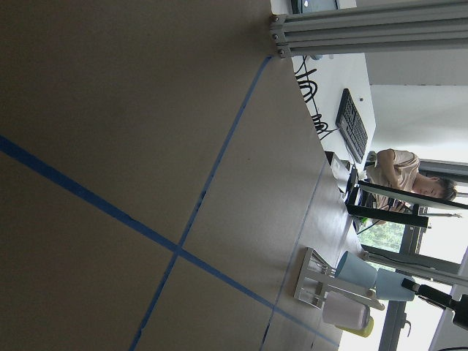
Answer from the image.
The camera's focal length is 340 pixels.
is the light blue cup at pixel (x=355, y=270) thinner than 3.8 centimetres across

No

Estimate how far from the lens the light blue cup at pixel (x=355, y=270) is.

81.0 centimetres

